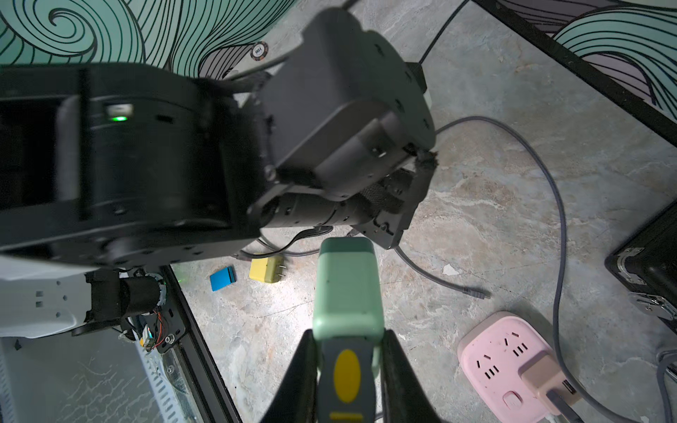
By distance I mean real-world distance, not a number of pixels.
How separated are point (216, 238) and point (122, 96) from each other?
0.058 metres

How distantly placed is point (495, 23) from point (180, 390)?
2.541 feet

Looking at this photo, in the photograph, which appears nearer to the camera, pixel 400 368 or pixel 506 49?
pixel 400 368

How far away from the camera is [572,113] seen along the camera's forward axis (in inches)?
13.19

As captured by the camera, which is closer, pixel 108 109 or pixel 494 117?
pixel 108 109

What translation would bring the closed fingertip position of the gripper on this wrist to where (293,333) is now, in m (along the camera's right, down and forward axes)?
(-0.082, 0.135, 0.284)

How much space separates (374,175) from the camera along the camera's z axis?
11.1cm

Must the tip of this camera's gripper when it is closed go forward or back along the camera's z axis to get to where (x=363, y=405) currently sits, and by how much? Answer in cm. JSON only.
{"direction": "back", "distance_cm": 3.3}

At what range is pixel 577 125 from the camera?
0.331 m

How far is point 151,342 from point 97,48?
1.573 feet

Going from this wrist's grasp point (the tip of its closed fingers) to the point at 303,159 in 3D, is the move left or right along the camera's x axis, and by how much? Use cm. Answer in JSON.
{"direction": "left", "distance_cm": 1.8}

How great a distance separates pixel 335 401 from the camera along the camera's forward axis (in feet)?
0.210

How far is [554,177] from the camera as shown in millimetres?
327

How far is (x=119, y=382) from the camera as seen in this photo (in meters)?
0.437

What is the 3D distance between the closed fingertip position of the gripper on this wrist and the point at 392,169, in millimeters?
73

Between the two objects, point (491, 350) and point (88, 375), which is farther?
point (88, 375)

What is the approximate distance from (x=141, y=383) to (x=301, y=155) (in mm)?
574

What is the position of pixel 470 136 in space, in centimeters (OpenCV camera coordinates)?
(19.2, -10.3, 36.3)

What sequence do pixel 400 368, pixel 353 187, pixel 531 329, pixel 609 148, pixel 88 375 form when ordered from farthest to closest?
pixel 88 375 → pixel 609 148 → pixel 531 329 → pixel 353 187 → pixel 400 368

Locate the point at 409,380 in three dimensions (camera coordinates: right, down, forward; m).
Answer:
(0.017, 0.041, 0.062)

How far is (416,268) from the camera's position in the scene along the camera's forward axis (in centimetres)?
34.5

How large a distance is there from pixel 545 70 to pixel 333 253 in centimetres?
45.0

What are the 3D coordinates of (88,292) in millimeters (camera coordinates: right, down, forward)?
(-359, 109, 332)

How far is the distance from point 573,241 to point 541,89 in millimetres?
209

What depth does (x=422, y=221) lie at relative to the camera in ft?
1.179

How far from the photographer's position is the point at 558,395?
0.225 metres

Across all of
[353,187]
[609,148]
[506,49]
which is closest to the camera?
[353,187]
